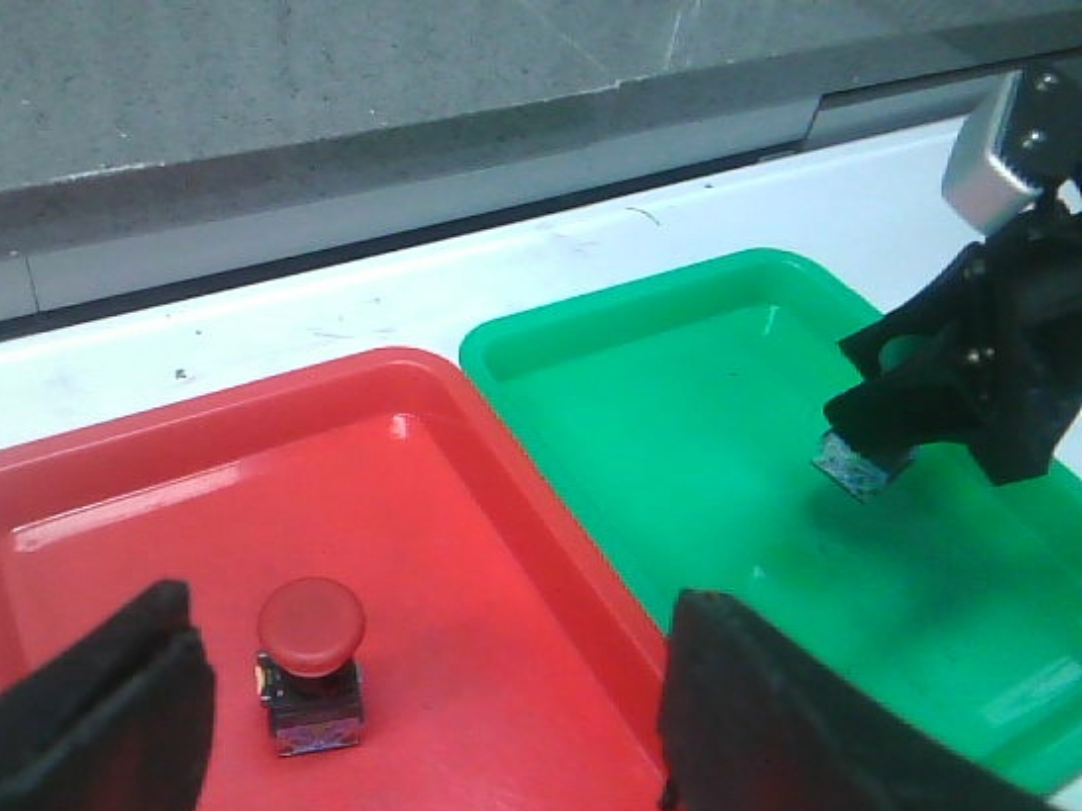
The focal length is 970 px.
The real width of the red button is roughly 3.7 cm.
